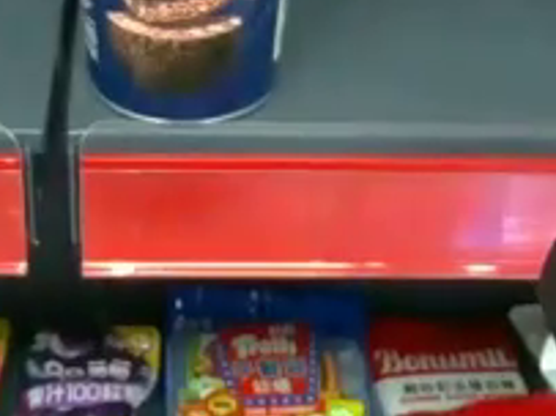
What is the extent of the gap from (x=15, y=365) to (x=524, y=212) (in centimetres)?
47.5

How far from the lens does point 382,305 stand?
76.1cm

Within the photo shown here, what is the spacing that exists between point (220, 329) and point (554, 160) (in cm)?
43.0

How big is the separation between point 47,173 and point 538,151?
6.01 inches

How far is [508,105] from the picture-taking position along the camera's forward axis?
30.9 centimetres

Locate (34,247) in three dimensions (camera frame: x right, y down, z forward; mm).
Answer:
(-79, 13, 281)

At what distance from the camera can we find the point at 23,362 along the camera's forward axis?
0.662m

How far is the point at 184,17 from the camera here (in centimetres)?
26.2

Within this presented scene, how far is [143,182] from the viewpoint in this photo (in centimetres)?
27.3

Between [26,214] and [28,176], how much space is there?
0.47 inches

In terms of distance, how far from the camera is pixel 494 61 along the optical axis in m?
0.331

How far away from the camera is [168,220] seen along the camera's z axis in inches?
10.90

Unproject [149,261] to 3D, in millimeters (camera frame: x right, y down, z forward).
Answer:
(-41, 17, 279)

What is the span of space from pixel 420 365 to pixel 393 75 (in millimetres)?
420

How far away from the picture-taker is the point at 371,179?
0.927 ft

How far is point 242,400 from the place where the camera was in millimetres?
640

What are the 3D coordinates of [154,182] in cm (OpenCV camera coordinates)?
(-3.8, -0.8, 27.3)
